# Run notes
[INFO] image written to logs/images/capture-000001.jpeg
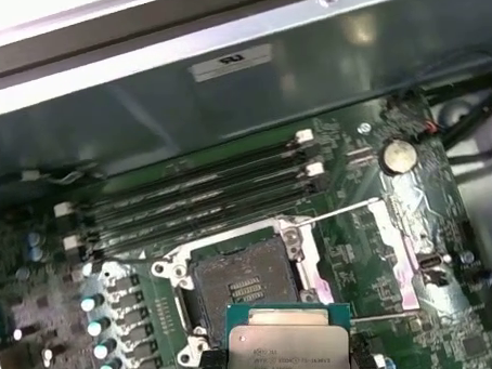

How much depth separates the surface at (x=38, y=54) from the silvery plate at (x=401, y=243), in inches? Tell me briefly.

Just about 5.4in.

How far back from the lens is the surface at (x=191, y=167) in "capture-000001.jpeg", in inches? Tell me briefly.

It's 10.5in away.

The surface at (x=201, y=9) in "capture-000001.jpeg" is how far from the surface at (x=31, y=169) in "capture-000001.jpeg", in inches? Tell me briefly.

About 5.8in apart.

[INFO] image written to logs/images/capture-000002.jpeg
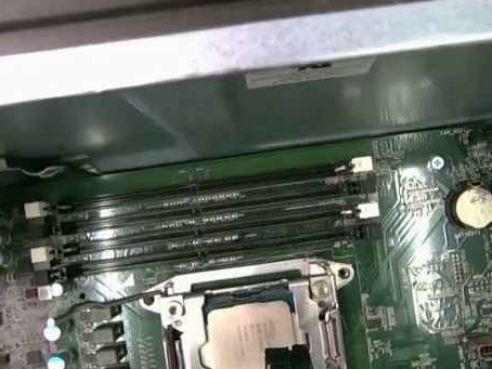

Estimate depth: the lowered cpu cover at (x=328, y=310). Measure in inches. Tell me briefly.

Close to 7.8in.

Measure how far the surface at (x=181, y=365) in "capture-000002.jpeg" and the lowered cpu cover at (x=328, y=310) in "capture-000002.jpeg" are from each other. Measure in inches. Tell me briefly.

Best guess: 2.9in.

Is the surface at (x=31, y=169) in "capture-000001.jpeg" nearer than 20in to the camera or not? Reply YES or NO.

YES

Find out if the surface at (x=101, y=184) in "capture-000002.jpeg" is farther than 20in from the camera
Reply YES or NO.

NO

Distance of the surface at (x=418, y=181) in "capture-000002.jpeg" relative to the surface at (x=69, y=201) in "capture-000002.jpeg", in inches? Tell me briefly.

About 6.6in.

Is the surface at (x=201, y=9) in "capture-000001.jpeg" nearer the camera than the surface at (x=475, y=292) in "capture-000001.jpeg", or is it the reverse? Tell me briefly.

The surface at (x=201, y=9) in "capture-000001.jpeg" is nearer.

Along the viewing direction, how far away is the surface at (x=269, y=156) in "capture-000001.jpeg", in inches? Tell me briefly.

Its depth is about 10.4in.

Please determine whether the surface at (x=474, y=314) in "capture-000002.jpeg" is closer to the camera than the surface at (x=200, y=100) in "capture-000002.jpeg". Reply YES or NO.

NO

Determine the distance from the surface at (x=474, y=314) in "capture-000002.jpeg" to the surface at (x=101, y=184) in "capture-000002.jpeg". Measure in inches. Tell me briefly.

It comes to 7.5in.

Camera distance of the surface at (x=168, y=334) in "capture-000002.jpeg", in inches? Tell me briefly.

Roughly 7.9in from the viewpoint.

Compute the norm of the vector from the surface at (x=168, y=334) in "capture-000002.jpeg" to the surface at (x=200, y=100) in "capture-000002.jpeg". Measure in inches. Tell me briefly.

roughly 5.1in

